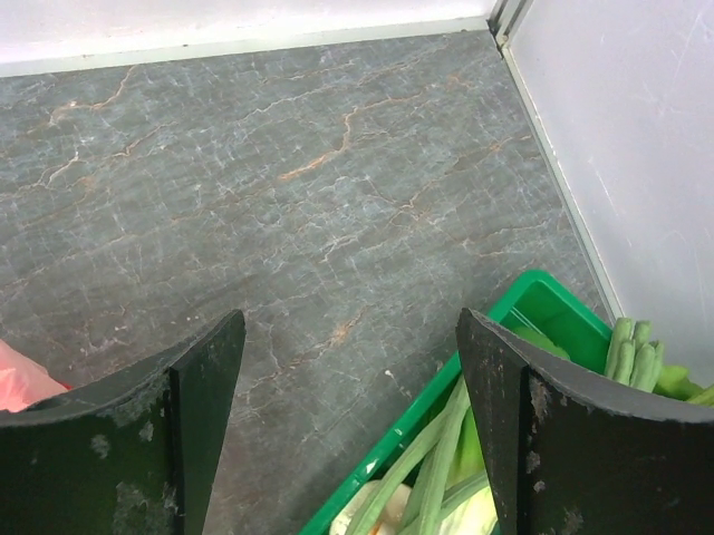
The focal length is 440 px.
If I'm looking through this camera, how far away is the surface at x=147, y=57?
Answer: Roughly 47.0 cm.
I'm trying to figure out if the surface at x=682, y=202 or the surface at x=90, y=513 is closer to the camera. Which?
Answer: The surface at x=90, y=513.
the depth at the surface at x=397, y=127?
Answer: Roughly 47.5 cm.
